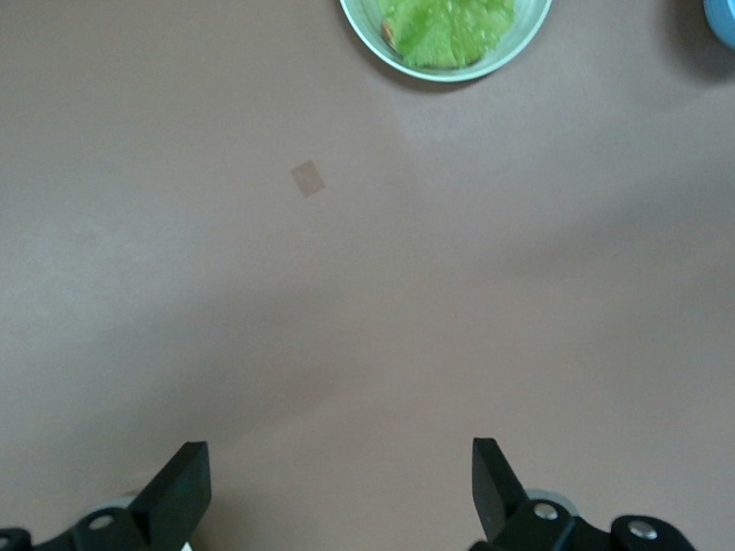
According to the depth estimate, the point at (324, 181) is 17.2 inches from the camera.
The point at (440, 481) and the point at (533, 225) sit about 11.8 inches from each other.
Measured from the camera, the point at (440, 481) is 19.6 inches away.
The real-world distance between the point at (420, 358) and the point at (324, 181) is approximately 8.2 inches.
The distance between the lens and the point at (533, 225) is 17.9 inches.
